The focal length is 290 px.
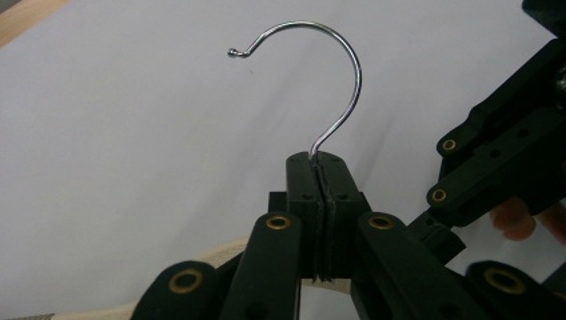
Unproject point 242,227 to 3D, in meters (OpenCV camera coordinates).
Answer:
(-0.023, 0.038, 0.164)

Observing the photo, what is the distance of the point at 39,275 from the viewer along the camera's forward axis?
0.159 m

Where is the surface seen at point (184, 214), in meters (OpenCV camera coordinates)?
(-0.058, 0.032, 0.171)

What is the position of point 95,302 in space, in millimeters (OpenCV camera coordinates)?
(-99, 75, 151)

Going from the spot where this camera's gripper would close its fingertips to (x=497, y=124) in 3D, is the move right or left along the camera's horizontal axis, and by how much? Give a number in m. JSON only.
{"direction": "right", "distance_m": 0.073}

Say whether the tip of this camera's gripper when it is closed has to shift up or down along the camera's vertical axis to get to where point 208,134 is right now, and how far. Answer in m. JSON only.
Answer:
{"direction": "up", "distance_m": 0.025}

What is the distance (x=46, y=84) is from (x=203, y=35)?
0.435 feet

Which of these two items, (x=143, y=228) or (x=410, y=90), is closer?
(x=143, y=228)

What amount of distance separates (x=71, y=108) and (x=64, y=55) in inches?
2.58

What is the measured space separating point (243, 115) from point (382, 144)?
0.096m

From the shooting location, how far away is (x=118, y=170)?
7.46 inches

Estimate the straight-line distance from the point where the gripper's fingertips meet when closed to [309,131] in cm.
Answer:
8.5

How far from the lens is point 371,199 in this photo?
0.551 feet

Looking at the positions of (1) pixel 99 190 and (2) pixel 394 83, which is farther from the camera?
(2) pixel 394 83

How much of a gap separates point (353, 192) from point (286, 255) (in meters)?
0.025

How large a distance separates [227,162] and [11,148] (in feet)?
0.517

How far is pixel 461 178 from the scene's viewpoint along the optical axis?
0.357ft

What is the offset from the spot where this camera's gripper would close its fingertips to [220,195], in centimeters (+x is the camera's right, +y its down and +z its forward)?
(-4.7, 1.4, 6.3)

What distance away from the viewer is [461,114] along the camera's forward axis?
192 mm

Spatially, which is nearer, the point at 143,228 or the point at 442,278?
the point at 442,278

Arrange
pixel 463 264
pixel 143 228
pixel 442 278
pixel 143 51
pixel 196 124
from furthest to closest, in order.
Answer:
pixel 143 51 → pixel 196 124 → pixel 143 228 → pixel 463 264 → pixel 442 278

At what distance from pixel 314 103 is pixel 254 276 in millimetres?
170

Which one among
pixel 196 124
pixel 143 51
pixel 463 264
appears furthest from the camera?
pixel 143 51

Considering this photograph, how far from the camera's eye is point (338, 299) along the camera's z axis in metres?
0.142

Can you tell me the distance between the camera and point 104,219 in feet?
0.569

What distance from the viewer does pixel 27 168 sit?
19.5 cm

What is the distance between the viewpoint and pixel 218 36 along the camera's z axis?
0.809ft
